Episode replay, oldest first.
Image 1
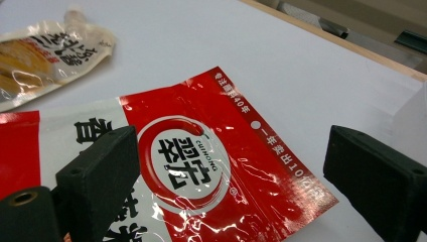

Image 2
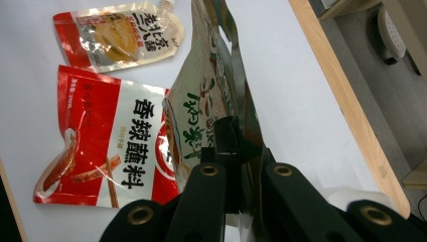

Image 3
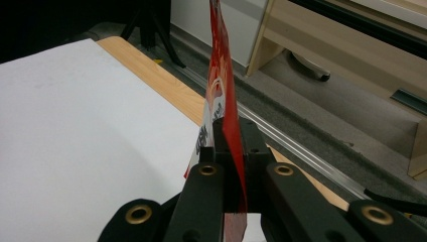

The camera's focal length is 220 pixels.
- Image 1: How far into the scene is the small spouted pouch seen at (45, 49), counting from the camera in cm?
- 19.9cm.
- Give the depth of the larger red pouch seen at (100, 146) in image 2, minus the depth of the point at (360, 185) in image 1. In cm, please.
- 16.4cm.
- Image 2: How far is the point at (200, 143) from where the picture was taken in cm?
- 14.6cm.
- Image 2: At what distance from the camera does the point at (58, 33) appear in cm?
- 26.2cm.
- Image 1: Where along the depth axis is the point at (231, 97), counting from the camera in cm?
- 20.1cm.
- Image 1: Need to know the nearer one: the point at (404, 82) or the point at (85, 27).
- The point at (85, 27).
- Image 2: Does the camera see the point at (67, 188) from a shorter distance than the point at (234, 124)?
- No.
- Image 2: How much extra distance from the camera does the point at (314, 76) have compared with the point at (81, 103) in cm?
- 16.8cm.
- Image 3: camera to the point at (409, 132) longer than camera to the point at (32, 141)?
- Yes.
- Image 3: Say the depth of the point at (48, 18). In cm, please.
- 134.1cm.
